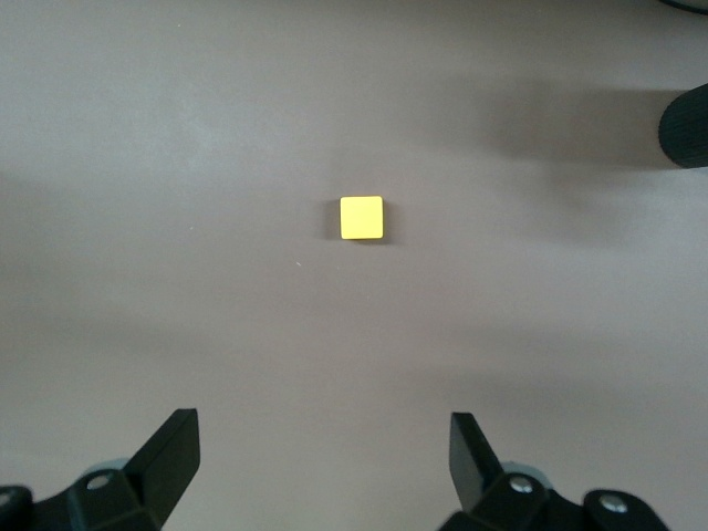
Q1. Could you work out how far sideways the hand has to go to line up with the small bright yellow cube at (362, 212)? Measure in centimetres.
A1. To be in line with the small bright yellow cube at (362, 212), the fingertips should slide 2.1cm right.

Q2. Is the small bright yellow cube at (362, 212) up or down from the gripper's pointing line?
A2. To aim directly at the small bright yellow cube at (362, 212), the end effector must shift, in its own frame, up.

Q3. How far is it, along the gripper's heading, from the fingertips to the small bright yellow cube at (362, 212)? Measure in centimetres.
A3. The small bright yellow cube at (362, 212) lies ahead of the gripper tips, along the gripper axis, by 35.8cm.

